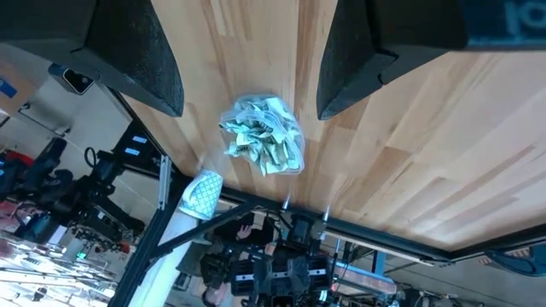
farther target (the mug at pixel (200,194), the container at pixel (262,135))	The mug
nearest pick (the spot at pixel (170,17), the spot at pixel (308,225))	The spot at pixel (170,17)
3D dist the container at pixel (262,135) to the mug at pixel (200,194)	34.5cm
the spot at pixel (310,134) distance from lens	41.3cm
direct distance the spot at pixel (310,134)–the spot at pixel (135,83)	34.9cm
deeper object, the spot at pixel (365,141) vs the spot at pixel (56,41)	The spot at pixel (365,141)
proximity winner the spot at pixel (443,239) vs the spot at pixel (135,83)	The spot at pixel (135,83)
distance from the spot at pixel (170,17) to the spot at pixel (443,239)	67.4cm
